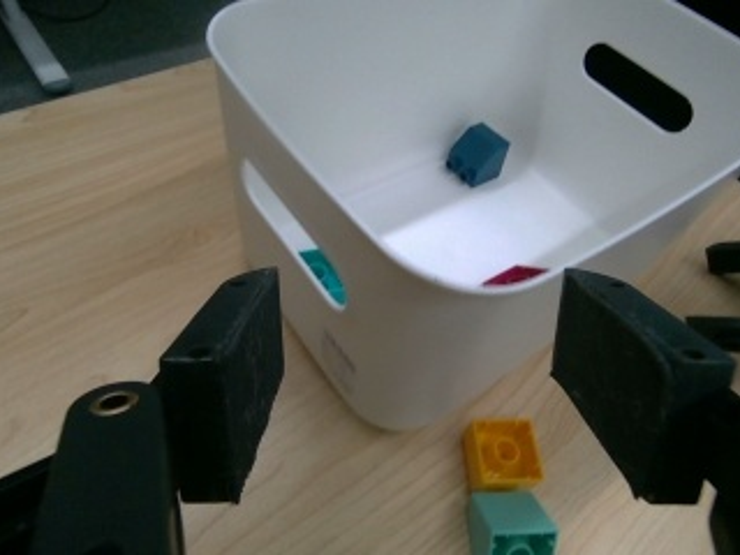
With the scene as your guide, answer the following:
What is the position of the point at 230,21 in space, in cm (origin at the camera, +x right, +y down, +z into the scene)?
(-6.0, -10.9, 21.4)

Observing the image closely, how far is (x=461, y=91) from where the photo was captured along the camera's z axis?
0.35m

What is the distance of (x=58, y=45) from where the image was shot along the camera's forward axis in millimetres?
1482

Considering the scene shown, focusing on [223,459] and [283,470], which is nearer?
[223,459]

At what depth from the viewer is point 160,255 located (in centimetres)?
31.5

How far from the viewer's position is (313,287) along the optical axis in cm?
21.5

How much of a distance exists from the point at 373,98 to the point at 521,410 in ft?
0.68

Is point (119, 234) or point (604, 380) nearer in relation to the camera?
point (604, 380)

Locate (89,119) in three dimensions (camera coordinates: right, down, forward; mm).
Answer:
(-212, -119, 377)

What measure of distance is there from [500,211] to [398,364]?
0.21 m

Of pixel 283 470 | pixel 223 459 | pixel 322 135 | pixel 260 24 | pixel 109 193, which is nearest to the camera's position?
pixel 223 459

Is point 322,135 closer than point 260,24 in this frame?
No

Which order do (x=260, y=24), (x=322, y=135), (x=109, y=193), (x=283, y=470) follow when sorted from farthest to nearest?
(x=109, y=193) → (x=322, y=135) → (x=283, y=470) → (x=260, y=24)

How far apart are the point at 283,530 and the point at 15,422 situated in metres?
0.14

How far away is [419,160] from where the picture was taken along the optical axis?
1.248 ft

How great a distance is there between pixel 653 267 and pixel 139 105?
0.41 metres

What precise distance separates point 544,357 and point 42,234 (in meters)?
0.32

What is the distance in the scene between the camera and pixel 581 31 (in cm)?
32.9

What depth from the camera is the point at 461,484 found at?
258mm

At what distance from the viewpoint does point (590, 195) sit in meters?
0.37

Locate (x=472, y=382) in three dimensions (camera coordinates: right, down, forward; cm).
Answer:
(5.0, 5.1, 24.5)

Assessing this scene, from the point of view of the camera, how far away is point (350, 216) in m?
0.15

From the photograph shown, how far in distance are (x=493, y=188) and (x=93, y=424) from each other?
1.176ft
